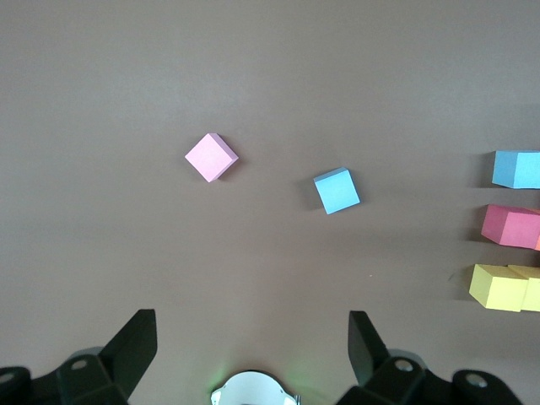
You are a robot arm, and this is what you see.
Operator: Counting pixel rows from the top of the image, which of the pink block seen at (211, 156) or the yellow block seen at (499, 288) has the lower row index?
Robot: the pink block
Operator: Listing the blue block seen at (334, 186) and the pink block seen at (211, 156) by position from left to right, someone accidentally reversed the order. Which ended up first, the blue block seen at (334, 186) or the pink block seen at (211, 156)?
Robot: the blue block
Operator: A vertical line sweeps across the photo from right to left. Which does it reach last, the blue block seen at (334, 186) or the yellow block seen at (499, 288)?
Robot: the blue block
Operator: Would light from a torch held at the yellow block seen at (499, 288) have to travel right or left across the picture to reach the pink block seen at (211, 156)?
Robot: left
